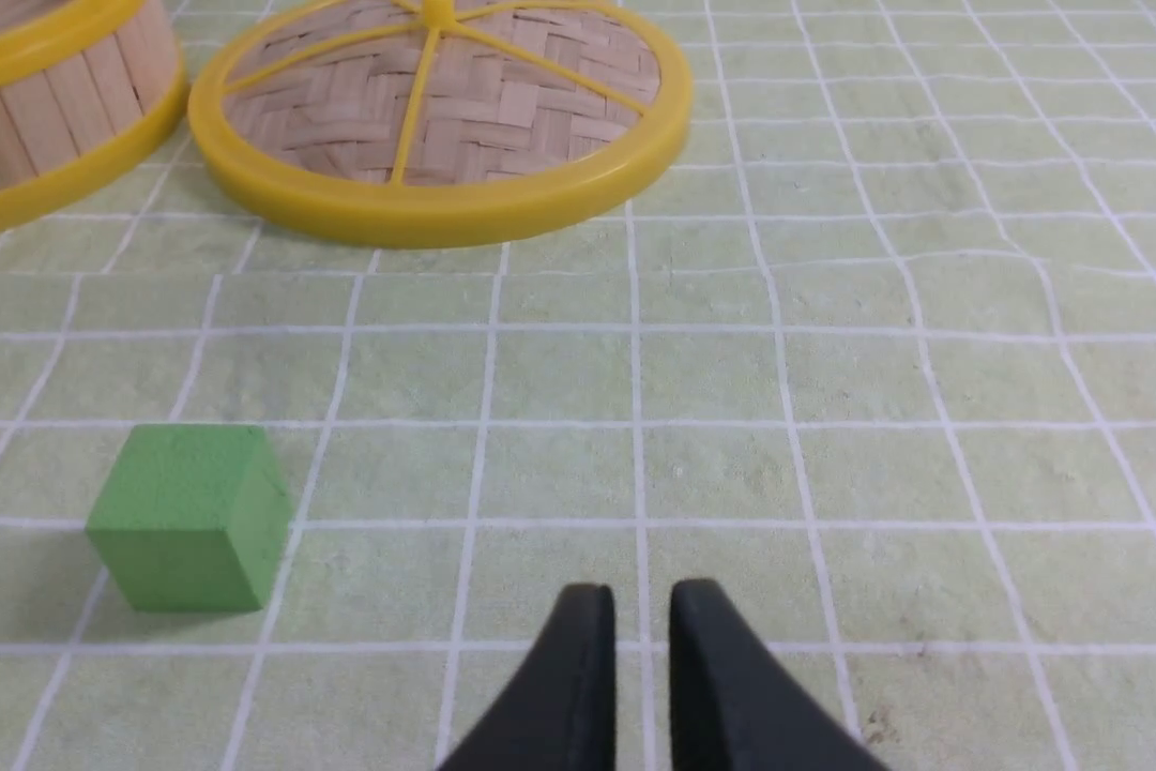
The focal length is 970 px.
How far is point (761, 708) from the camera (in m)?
0.085
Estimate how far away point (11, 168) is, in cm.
36.2
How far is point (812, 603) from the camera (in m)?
0.252
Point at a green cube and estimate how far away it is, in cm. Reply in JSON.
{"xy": [186, 517], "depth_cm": 22.8}
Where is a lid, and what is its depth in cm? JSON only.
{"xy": [441, 106], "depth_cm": 38.7}
